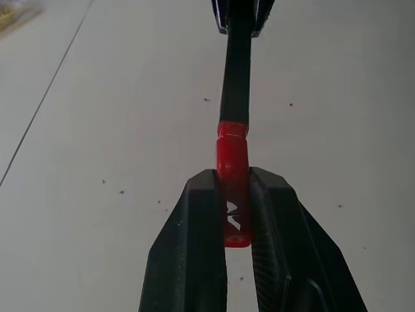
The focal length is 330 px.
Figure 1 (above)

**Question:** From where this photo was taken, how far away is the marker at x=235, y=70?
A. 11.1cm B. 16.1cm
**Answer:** A. 11.1cm

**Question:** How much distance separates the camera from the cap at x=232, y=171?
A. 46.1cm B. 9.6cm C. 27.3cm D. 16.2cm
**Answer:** B. 9.6cm

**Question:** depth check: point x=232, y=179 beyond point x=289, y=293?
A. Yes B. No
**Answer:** A. Yes

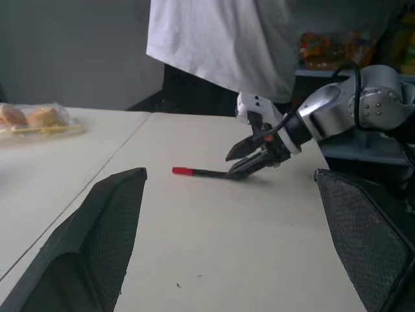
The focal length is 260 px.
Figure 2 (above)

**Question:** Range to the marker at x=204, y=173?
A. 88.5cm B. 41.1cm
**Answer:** B. 41.1cm

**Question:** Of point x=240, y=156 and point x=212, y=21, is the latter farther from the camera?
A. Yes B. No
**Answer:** A. Yes

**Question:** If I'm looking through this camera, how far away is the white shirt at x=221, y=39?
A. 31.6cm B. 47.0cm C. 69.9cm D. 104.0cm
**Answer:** C. 69.9cm

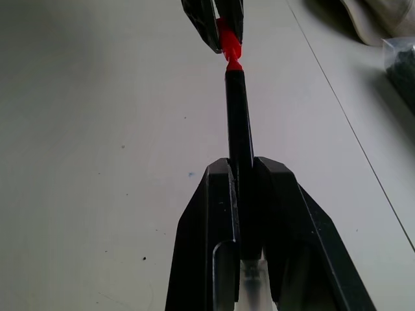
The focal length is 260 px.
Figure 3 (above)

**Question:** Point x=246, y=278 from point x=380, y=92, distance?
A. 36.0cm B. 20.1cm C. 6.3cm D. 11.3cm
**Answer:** A. 36.0cm

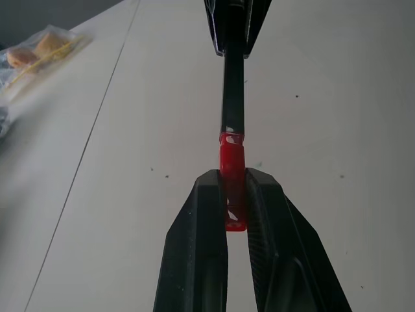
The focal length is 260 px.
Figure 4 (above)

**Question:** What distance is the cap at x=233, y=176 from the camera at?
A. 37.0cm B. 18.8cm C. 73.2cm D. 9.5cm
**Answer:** D. 9.5cm

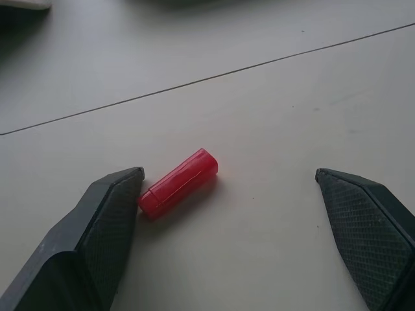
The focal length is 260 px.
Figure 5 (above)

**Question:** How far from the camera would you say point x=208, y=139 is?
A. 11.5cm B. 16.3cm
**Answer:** A. 11.5cm

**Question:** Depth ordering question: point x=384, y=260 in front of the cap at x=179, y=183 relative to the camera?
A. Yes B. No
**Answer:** A. Yes

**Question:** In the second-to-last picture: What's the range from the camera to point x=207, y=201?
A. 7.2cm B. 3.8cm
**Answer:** A. 7.2cm

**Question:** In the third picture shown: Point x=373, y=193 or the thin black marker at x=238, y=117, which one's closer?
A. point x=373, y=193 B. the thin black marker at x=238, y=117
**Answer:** B. the thin black marker at x=238, y=117

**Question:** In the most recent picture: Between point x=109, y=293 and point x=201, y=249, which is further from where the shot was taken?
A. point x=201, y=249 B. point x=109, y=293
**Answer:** A. point x=201, y=249

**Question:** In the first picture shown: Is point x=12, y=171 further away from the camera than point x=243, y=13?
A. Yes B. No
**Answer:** A. Yes

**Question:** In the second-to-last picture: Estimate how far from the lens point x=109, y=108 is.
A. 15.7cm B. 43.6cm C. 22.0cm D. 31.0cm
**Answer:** D. 31.0cm

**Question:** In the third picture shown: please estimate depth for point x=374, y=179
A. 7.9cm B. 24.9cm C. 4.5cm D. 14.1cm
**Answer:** B. 24.9cm

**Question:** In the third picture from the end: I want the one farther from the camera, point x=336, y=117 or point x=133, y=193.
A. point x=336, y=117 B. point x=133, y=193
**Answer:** A. point x=336, y=117

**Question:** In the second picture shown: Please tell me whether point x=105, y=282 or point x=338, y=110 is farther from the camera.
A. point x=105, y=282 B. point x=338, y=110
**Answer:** B. point x=338, y=110

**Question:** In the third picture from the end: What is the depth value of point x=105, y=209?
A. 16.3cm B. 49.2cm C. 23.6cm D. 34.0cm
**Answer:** A. 16.3cm

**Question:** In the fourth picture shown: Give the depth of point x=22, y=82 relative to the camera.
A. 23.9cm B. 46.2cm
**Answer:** B. 46.2cm

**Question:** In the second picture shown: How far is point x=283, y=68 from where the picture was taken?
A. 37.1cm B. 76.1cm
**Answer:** B. 76.1cm

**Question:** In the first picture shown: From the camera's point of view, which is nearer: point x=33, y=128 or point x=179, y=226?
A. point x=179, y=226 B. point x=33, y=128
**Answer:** A. point x=179, y=226

